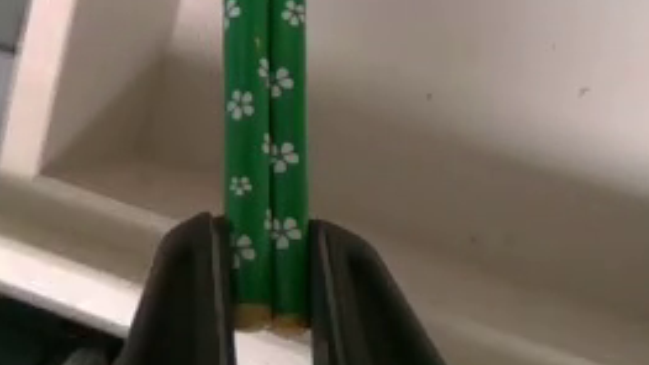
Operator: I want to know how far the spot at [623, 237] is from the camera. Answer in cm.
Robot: 44.6 cm.
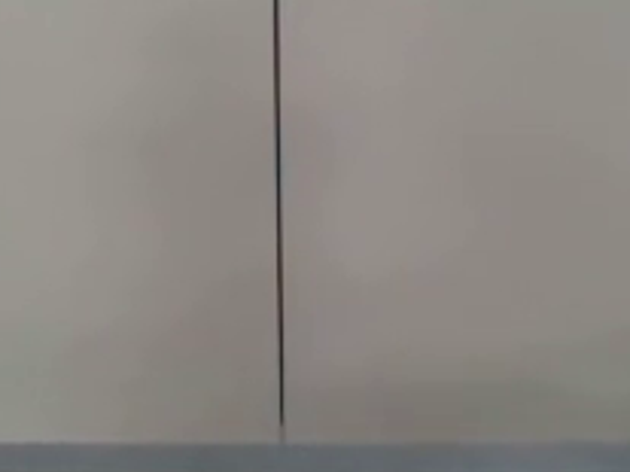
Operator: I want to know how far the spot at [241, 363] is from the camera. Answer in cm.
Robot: 69.4 cm.
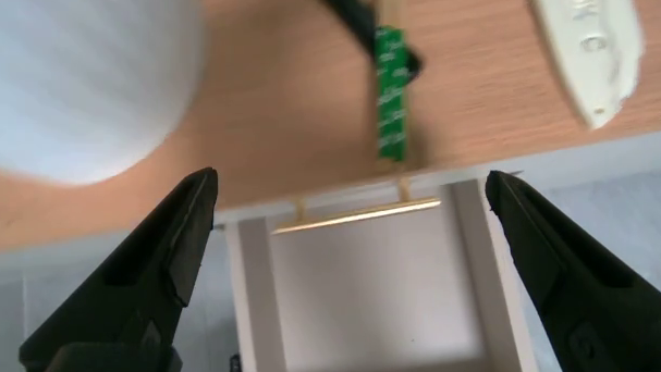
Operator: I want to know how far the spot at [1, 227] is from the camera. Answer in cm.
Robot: 22.6 cm.
